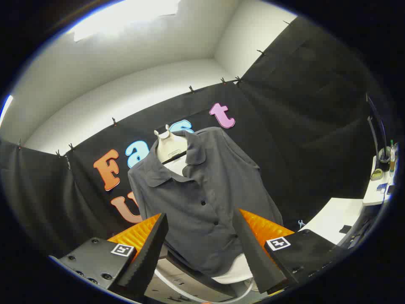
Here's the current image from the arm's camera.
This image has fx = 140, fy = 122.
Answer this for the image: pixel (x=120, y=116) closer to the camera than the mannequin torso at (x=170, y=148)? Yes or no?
No
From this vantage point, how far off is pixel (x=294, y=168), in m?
Looks like 1.108 m.
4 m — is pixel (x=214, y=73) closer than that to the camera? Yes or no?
Yes
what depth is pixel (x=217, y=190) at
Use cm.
Estimated at 43.8 cm.
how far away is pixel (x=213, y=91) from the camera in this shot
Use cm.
Maybe 132.6 cm.
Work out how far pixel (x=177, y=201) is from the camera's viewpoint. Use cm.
Estimated at 41.7 cm.
